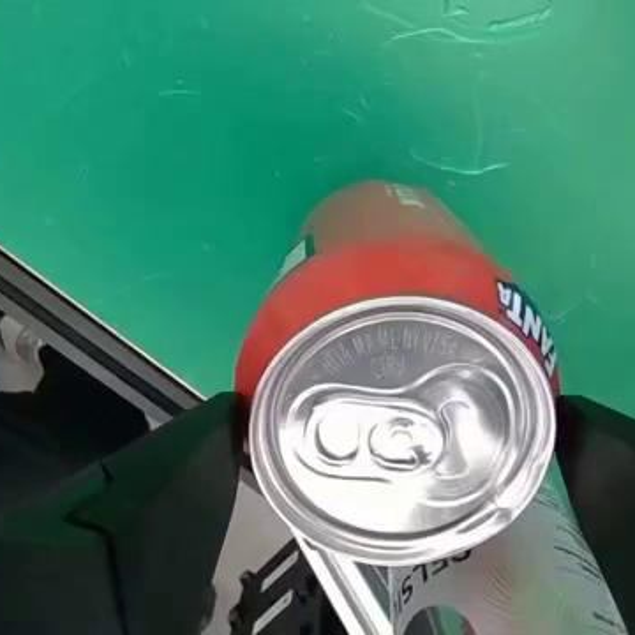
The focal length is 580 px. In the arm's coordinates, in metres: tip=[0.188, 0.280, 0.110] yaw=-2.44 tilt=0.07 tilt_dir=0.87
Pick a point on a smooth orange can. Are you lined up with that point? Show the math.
Smooth orange can: at (399, 378)
Where the gripper would land: (405, 417)
Error right in the picture ≈ -0.001 m
Error up in the picture ≈ 0.013 m
Picture right, in the arm's axes = (cos(yaw), sin(yaw)) = (cos(-2.44), sin(-2.44)) = (-0.764, -0.645)
Picture up, in the arm's axes = (-sin(yaw), cos(yaw)) = (0.645, -0.764)
Move = error right · picture right + error up · picture up = -0.001 · (-0.764, -0.645) + 0.013 · (0.645, -0.764) = (0.009, -0.009) m
Goal = tip + move = (0.188, 0.280) + (0.009, -0.009) = (0.197, 0.271) m
Distance to move = √(0.009² + (-0.009)²) = 0.013 m
Lined up (within 0.02 m)? 0.013 < 0.02, so yes
